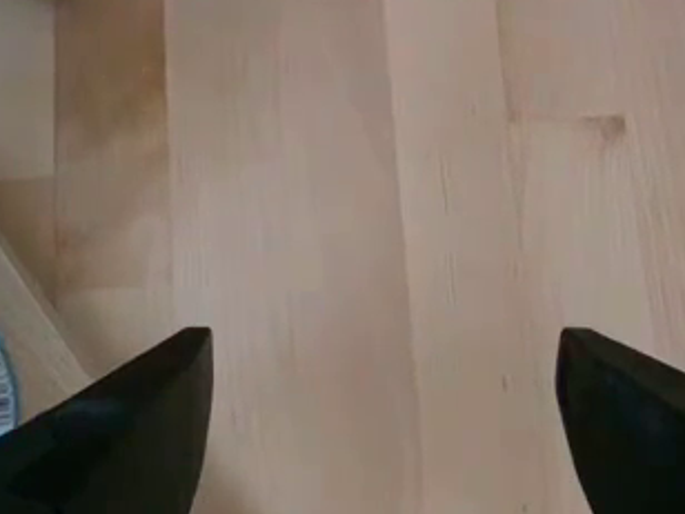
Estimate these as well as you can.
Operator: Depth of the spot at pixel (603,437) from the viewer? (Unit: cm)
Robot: 9.5 centimeters
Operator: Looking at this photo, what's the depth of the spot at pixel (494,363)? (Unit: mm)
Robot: 286 millimeters
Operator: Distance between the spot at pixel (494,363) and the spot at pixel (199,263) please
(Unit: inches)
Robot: 4.9 inches
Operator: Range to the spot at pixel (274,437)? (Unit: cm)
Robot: 28.2 centimeters
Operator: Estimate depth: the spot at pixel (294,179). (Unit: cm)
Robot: 29.4 centimeters
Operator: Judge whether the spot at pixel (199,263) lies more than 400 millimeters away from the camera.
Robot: no
